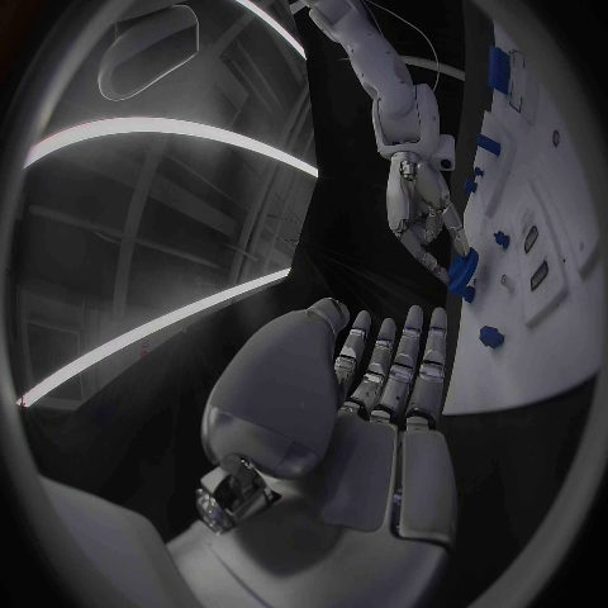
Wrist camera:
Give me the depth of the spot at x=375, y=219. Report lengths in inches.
Maybe 43.7 inches.
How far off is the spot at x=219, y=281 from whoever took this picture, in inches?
Roughly 85.3 inches.
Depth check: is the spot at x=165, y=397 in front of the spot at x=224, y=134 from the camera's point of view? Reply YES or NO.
YES
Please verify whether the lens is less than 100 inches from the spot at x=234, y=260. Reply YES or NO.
YES
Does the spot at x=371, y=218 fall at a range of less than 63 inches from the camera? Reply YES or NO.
YES
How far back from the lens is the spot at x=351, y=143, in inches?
39.9 inches or so.
